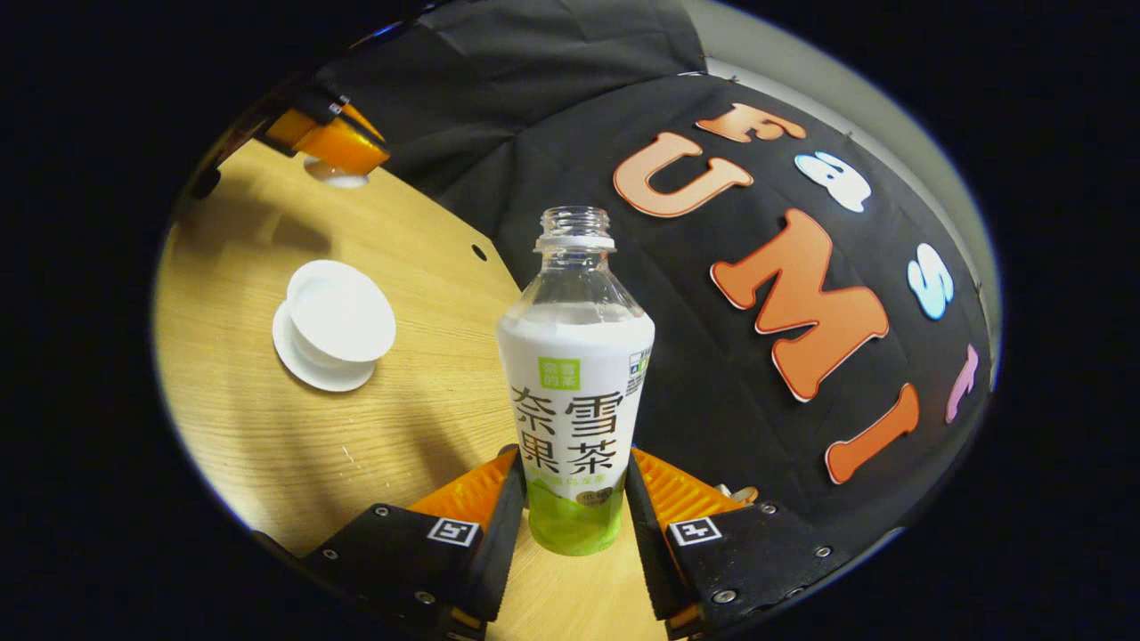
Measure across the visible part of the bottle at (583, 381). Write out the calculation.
Real span ≈ 4.9 cm
Opposite edges: (504, 367), (640, 392)
Span in the image = sqrt((640 - 504)^2 + (392 - 367)^2) = 138 px
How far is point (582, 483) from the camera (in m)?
0.102
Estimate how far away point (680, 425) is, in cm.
46.1
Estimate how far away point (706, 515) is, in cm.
7.1
